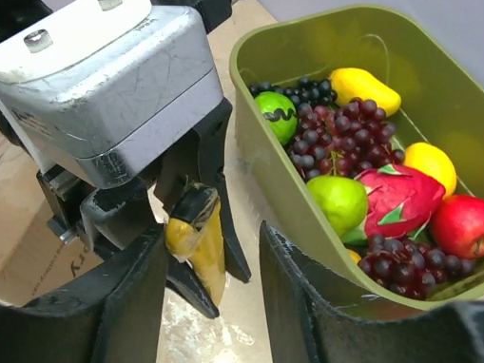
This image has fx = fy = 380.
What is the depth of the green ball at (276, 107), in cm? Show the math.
Real span ~ 6.8 cm
Edges: (267, 91), (293, 134)
Span in pixels = sqrt((293 - 267)**2 + (134 - 91)**2) = 50 px
Distance = focal length * real span / span in pixels = 380 * 6.8 / 50 = 51.7 cm
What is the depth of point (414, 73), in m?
0.525
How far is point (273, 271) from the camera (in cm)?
11.8
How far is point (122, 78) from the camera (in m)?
0.074
